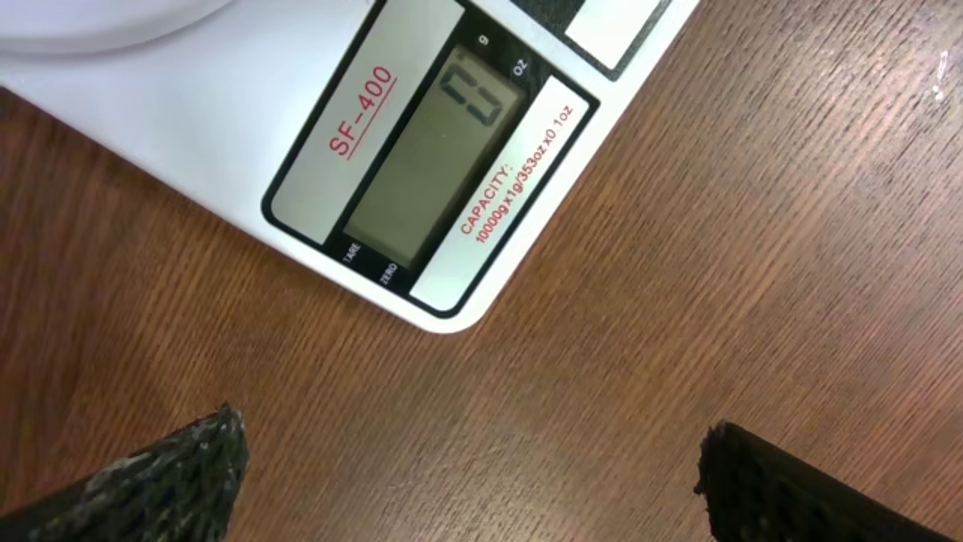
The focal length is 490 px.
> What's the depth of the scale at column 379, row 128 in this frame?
0.115 m
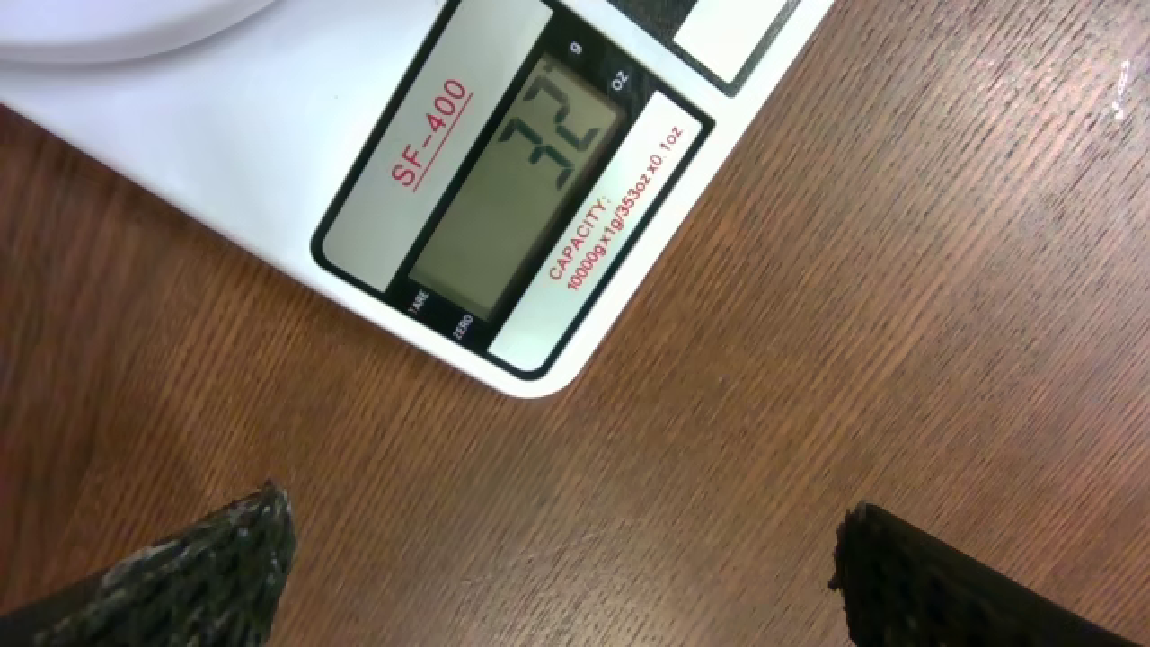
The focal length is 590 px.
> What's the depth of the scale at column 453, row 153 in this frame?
0.115 m
